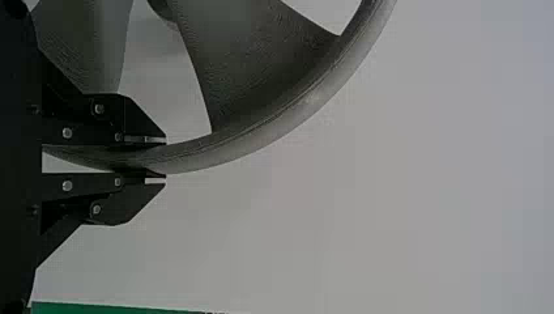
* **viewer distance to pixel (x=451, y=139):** 11 in
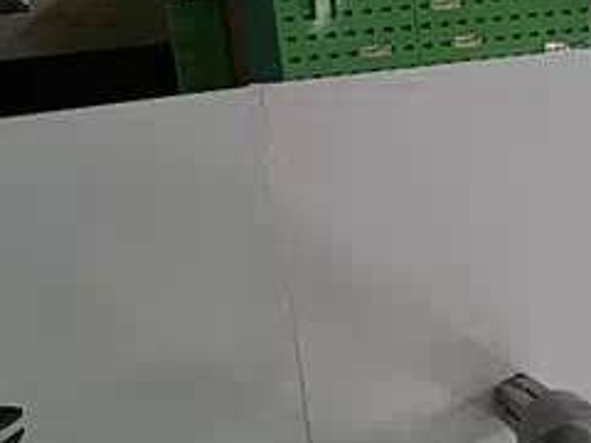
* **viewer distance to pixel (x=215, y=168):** 17 in
